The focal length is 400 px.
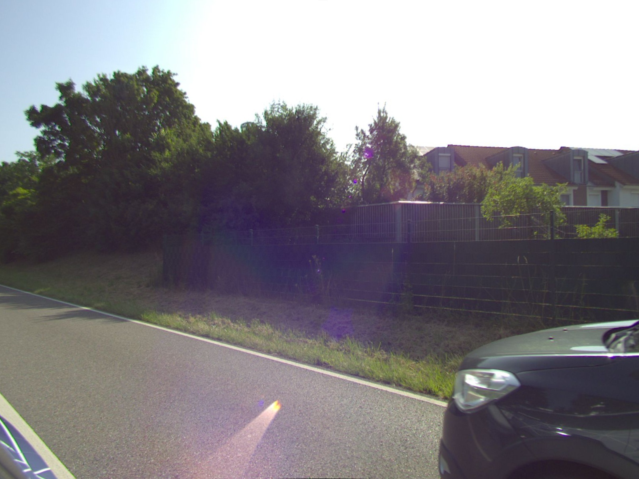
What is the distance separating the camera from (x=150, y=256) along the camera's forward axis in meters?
20.6

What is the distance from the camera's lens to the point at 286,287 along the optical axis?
1009cm

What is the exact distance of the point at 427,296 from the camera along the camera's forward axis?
7.53m

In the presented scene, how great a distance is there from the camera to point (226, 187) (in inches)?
768

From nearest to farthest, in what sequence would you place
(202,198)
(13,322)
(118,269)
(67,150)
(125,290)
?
(13,322) → (125,290) → (202,198) → (118,269) → (67,150)

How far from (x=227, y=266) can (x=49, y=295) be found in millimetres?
7463

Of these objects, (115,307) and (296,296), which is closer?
(296,296)

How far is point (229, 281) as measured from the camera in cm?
1174

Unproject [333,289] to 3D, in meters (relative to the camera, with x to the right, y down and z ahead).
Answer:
(0.32, 1.11, 9.05)

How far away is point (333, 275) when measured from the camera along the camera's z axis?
910 cm

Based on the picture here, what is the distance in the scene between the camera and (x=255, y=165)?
18183 mm

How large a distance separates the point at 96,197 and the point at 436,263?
2177 centimetres

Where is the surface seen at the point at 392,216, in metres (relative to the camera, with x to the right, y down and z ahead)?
(3.14, -0.94, 16.97)

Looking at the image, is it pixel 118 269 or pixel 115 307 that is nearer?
pixel 115 307

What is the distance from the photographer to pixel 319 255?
9.39m

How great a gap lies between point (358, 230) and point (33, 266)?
2989 cm

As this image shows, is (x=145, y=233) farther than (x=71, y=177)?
No

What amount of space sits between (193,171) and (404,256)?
48.8 feet

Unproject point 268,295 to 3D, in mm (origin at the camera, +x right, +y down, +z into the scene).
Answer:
(-1328, 1434, 10461)

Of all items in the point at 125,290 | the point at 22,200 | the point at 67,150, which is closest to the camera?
the point at 125,290

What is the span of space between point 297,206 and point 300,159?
219cm

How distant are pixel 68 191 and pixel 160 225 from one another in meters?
11.4

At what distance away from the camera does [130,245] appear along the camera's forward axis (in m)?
22.6
